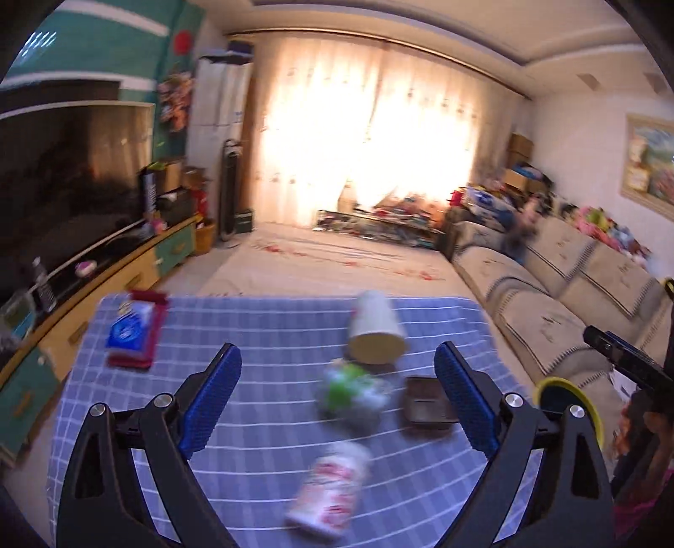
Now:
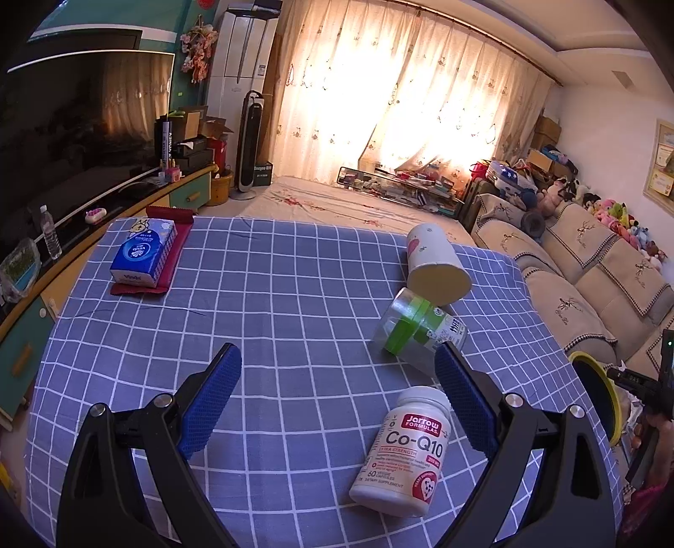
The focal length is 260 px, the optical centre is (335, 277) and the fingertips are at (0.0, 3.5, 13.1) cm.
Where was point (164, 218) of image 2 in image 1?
[146, 300]
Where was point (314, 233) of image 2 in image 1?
[273, 307]
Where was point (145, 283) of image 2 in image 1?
[135, 357]
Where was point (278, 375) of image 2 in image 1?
[242, 431]
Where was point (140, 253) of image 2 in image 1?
[128, 334]
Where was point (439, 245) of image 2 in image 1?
[377, 313]
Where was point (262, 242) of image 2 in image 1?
[229, 318]
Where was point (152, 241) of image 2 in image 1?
[137, 323]
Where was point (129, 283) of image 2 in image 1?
[122, 357]
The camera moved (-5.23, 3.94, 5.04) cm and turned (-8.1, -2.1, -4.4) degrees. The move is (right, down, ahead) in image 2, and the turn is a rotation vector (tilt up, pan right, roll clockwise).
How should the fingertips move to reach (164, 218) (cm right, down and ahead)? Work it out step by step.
In image 1: (146, 300)
Lens distortion: too large to triangulate
Estimated depth: about 25.4 cm
Right of the camera: about -20.3 cm
Down from the camera: about -7.1 cm
From the fingertips = (right, down, depth) - fingertips = (-20.3, -7.1, 25.4) - (0.0, 3.5, 13.1) = (-20.3, -10.6, 12.3) cm
Between the fingers? no
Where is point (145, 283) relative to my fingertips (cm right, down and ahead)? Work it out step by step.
In image 1: (135, 357)
Lens distortion: too large to triangulate
Estimated depth: about 20.2 cm
Right of the camera: about -18.3 cm
Down from the camera: about 0.5 cm
From the fingertips = (right, down, depth) - fingertips = (-18.3, 0.5, 20.2) - (0.0, 3.5, 13.1) = (-18.3, -3.0, 7.1) cm
Between the fingers? no
